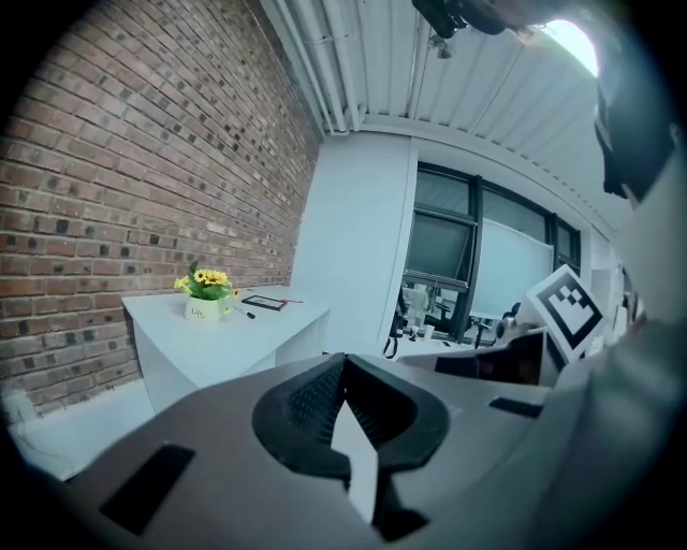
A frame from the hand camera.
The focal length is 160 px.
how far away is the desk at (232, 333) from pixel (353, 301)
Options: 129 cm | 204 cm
129 cm
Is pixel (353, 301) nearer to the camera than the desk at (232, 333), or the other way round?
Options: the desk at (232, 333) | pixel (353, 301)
the desk at (232, 333)
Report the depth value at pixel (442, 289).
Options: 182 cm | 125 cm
182 cm
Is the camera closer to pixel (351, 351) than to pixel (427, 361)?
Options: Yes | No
No
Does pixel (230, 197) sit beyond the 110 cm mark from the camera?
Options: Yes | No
No
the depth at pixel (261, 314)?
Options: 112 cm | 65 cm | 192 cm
65 cm
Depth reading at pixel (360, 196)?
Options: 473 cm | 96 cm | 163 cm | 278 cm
163 cm
